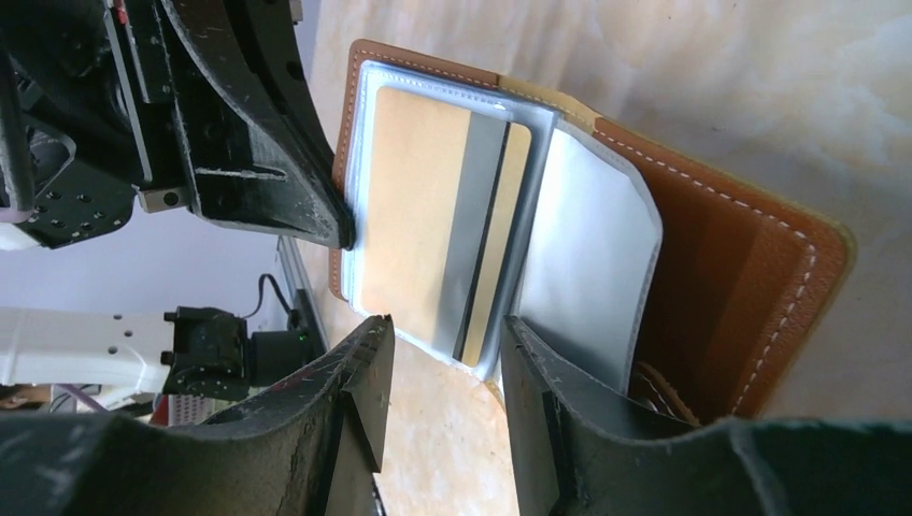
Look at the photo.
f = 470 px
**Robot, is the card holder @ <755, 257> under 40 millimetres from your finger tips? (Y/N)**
N

